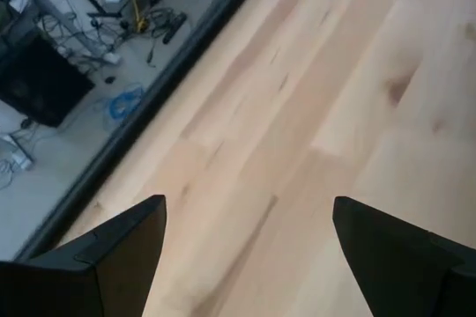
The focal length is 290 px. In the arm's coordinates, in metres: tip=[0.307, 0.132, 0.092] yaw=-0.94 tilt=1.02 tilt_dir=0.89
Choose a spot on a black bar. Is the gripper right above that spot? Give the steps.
Black bar: pixel (46, 237)
Where the gripper would land: (301, 268)
Offset right in the picture ≈ -0.236 m
Offset up in the picture ≈ 0.051 m
Picture right, in the arm's axes = (cos(yaw), sin(yaw)) = (cos(-0.94), sin(-0.94)) = (0.590, -0.808)
Picture up, in the arm's axes = (-sin(yaw), cos(yaw)) = (0.808, 0.590)
Move = offset right × picture right + offset up × picture up = -0.236 × (0.590, -0.808) + 0.051 × (0.808, 0.590) = (-0.098, 0.221) m
Goal = tip + move = (0.307, 0.132) + (-0.098, 0.221) = (0.209, 0.353) m
Length of the move = √((-0.098)² + 0.221²) = 0.242 m
Lined up (within 0.02 m)? 0.242 ≥ 0.02, so no
